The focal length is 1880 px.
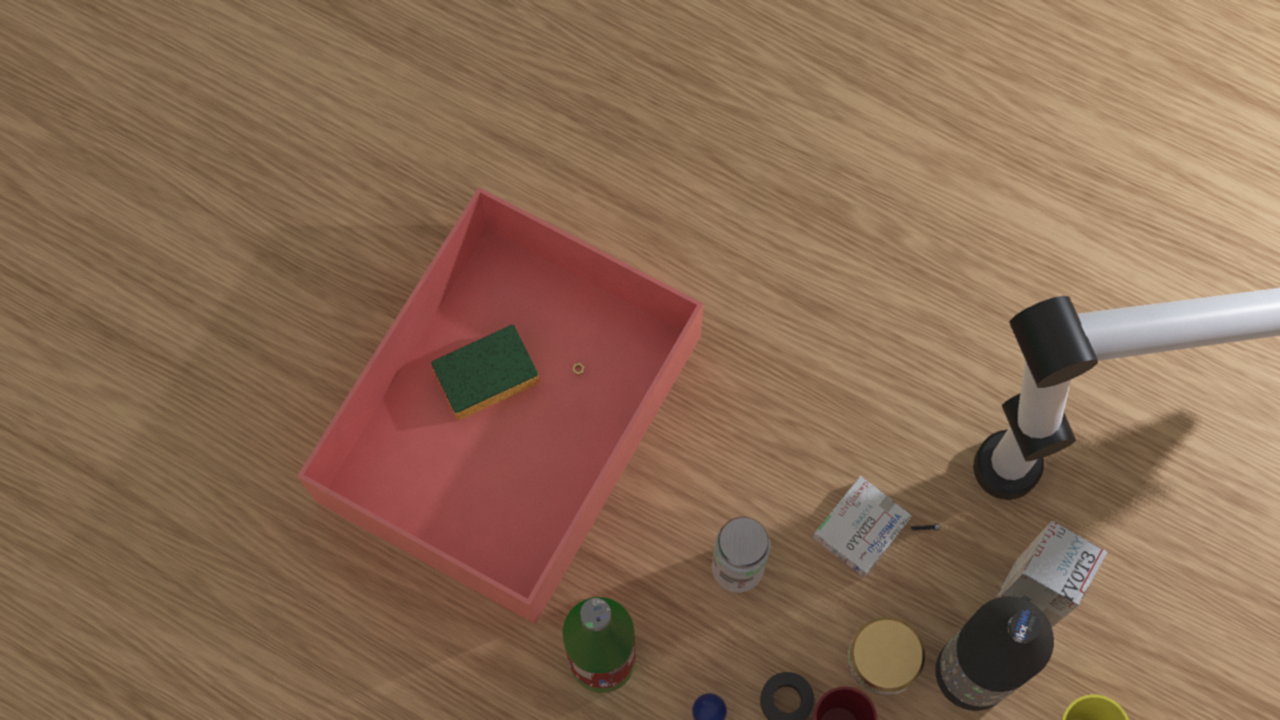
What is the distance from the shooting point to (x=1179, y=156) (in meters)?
2.349

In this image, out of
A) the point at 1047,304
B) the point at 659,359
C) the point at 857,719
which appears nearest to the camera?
the point at 1047,304

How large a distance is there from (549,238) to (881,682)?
642mm

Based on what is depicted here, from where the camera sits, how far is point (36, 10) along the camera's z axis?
7.931 ft

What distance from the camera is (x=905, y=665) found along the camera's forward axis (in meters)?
2.121

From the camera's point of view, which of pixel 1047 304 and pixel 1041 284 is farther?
pixel 1041 284

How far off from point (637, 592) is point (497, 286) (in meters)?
0.414

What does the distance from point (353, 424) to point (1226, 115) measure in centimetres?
115.0

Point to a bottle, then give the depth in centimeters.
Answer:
(994,653), 190.2 centimeters

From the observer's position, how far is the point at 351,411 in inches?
84.94

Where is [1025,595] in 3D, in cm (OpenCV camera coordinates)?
(42.1, 25.7, 205.6)

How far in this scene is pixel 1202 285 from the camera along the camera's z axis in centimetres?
229.7

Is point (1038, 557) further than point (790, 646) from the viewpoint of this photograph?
No

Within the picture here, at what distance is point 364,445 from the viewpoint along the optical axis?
2235 millimetres

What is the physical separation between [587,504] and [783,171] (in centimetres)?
52.6

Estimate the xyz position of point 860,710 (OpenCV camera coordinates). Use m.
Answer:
(0.246, 0.392, 2.104)

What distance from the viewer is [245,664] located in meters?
2.159

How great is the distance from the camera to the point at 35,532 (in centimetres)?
220.8
